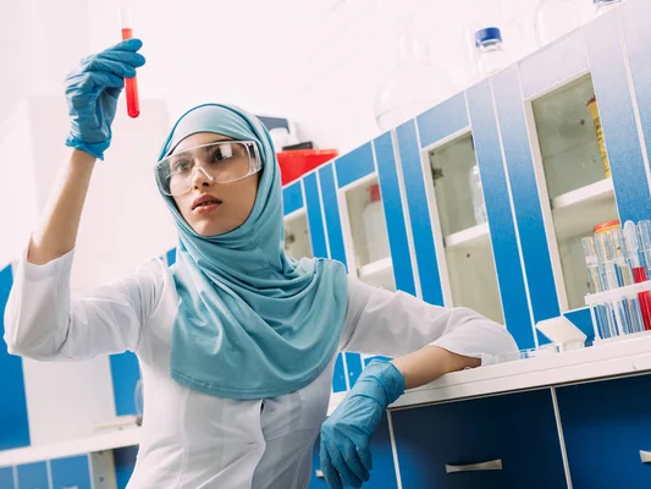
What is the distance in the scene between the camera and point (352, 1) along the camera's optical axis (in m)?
2.80

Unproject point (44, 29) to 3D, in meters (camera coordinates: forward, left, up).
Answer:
(4.56, 1.44, 1.10)

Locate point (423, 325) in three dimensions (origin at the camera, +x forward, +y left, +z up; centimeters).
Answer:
(163, -18, -15)

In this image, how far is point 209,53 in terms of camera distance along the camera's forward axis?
3593 millimetres

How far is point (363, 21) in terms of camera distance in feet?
9.08

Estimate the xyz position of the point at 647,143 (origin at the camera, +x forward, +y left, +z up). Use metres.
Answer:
(1.58, -0.57, 0.18)

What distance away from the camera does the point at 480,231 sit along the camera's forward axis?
202cm

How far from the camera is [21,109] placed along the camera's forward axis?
3.78 m

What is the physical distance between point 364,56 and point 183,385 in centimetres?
161

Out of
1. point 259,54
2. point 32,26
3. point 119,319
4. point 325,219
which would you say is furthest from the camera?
point 32,26

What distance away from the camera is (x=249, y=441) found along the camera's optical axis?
1.44 meters

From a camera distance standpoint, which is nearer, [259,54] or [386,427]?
[386,427]

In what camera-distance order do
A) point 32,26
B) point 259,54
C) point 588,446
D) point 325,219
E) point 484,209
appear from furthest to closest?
point 32,26 > point 259,54 > point 325,219 > point 484,209 > point 588,446

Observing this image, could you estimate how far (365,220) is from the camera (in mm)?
2392

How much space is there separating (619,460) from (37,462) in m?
2.44

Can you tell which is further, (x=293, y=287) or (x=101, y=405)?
(x=101, y=405)

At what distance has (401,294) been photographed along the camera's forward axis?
1.67m

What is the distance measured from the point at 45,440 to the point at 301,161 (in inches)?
69.2

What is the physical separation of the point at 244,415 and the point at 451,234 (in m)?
0.87

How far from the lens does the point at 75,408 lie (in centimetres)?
376

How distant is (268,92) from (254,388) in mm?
2011

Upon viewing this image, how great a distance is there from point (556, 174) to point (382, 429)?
0.66 metres

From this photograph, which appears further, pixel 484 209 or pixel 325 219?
pixel 325 219
